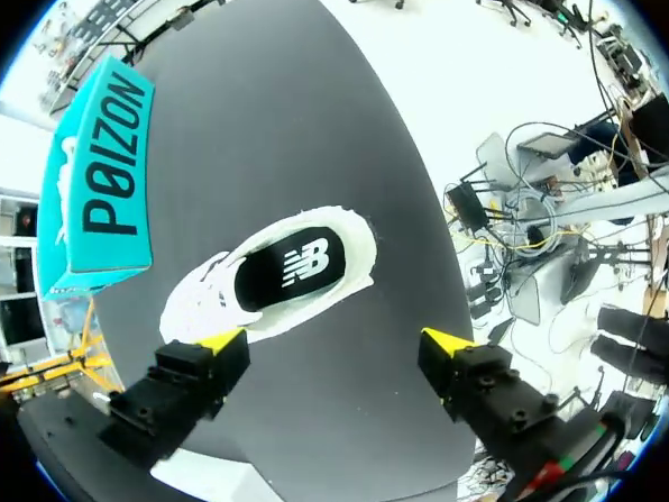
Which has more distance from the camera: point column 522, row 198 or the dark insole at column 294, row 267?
point column 522, row 198
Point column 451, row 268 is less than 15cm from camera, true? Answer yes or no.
no
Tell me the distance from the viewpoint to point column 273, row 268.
23.0cm
